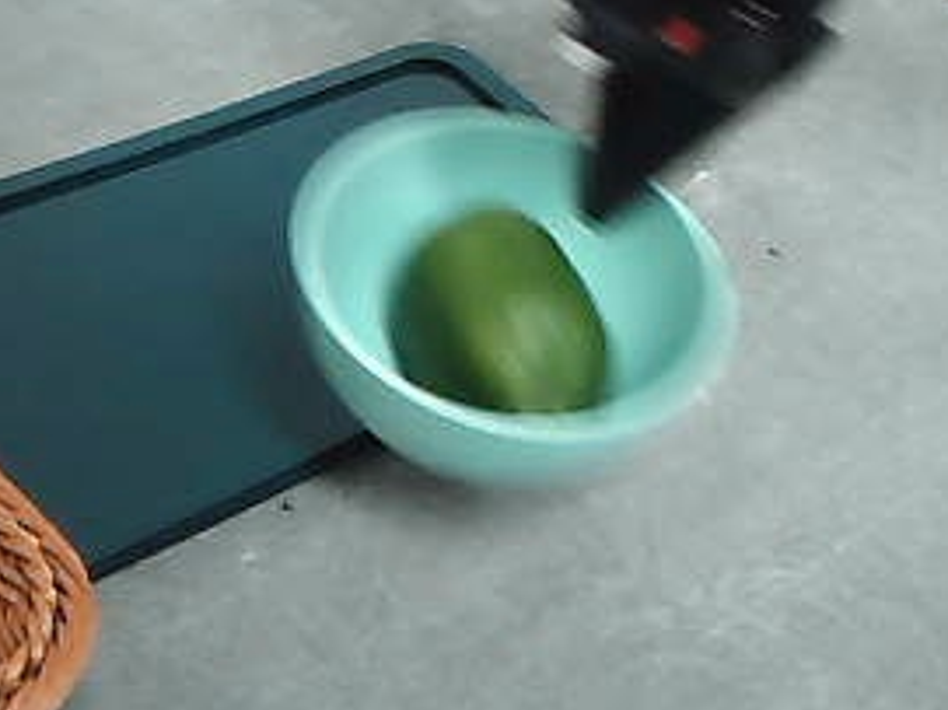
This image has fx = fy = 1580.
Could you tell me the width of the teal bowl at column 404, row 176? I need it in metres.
About 0.132 metres.
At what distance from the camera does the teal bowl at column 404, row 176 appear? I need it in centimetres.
About 50.5 centimetres.
